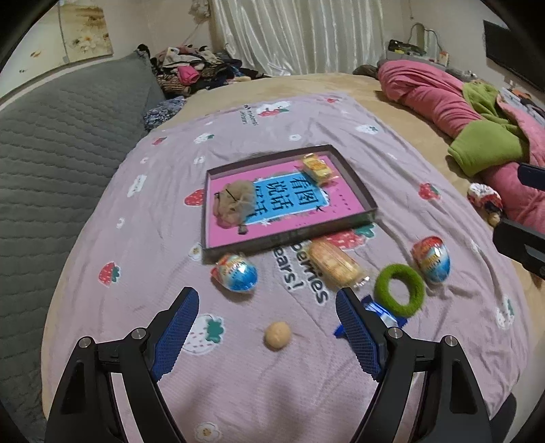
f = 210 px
Prompt: Is it a mistake to try to cover the wrapped biscuit pack @ column 336, row 266 with a cloth cut exactly to the outline of the shallow pink tray @ column 354, row 185? Format: JSON
Response: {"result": "no"}

Prompt: If you traced a finger across the picture starting from its right side, would it hit the tan pouch @ column 235, row 201 after the wrapped biscuit pack @ column 336, row 266? Format: JSON
Response: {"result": "yes"}

Prompt: Which side of the wrapped biscuit pack @ column 336, row 266 would I tap, left or right as seen in the image, to move it farther from the tan pouch @ column 235, row 201? Format: JSON
Response: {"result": "left"}

